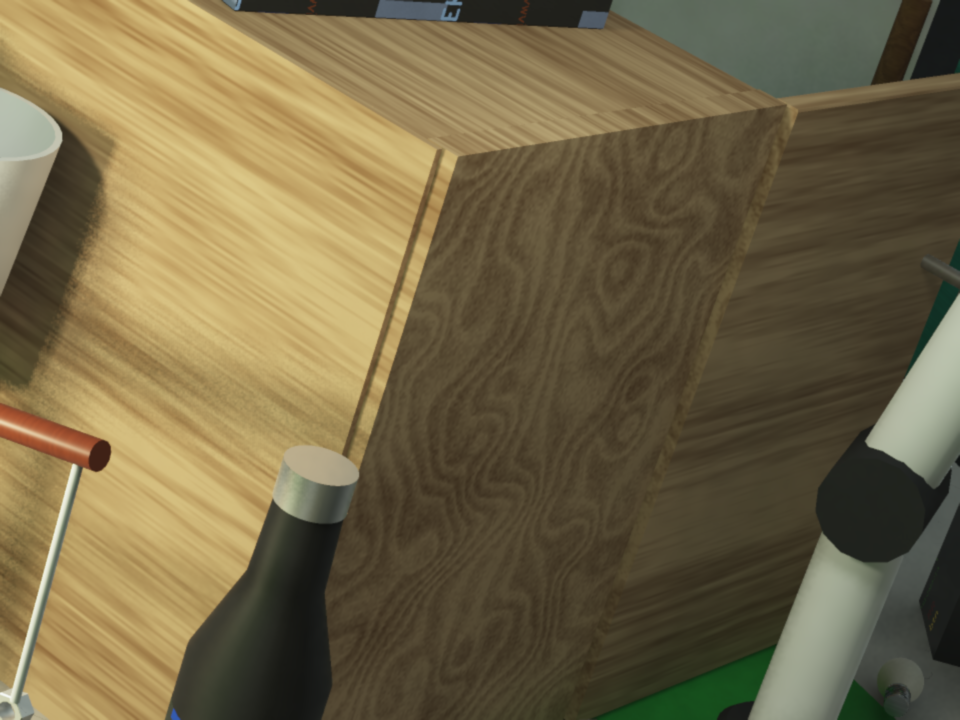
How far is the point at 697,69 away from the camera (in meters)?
1.306

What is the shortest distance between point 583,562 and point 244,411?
235 mm

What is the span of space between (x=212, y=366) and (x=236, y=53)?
13.4 centimetres

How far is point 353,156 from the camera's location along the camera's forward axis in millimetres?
1141

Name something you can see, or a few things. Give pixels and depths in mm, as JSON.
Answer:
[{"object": "bulb", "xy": [899, 685], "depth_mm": 1537}]

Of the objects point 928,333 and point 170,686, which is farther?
point 928,333

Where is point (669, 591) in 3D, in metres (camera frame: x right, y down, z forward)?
(0.095, 0.117, 1.439)

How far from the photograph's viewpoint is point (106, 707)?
1.281 meters

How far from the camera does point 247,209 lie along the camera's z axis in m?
1.181

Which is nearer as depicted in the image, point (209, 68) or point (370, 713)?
point (209, 68)

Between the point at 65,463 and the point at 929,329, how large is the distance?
2.905 metres

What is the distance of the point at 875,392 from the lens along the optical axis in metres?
1.509

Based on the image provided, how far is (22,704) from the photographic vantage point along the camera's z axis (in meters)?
1.041

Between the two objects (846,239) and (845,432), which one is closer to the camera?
(846,239)

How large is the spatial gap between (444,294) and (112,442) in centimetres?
18.8

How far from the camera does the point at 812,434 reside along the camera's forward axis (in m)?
1.475

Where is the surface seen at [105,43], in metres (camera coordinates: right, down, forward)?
(-0.159, -0.135, 1.217)

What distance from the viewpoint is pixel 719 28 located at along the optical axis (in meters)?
2.794
